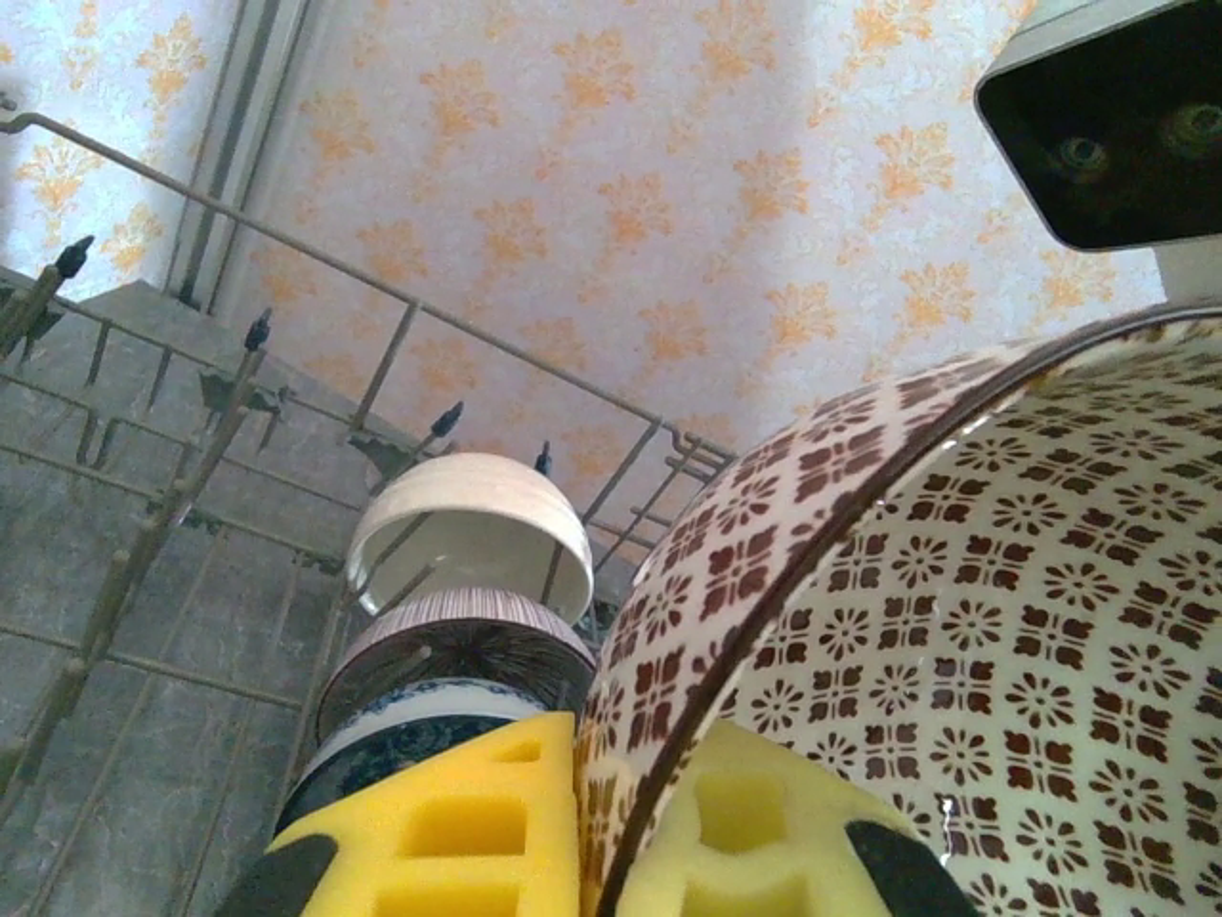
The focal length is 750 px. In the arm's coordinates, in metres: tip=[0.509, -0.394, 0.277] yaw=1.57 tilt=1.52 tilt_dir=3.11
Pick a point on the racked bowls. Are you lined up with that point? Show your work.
Racked bowls: pixel (459, 631)
Spot straight below the gripper: (611, 738)
Offset right in the picture ≈ 0.007 m, ignoring height (the point only appears left of the landing spot because of the viewpoint)
Offset up in the picture ≈ 0.140 m
Picture right, in the arm's axes = (cos(yaw), sin(yaw)) = (cos(1.57), sin(1.57)) = (0.001, 1.000)
Picture up, in the arm's axes = (-sin(yaw), cos(yaw)) = (-1.000, 0.001)
Move = offset right × picture right + offset up × picture up = 0.007 × (0.001, 1.000) + 0.140 × (-1.000, 0.001) = (-0.140, 0.007) m
Target = tip + move = (0.509, -0.394) + (-0.140, 0.007) = (0.369, -0.387) m
Length of the move = √((-0.140)² + 0.007²) = 0.140 m
Lined up (within 0.02 m)? 0.140 ≥ 0.02, so no
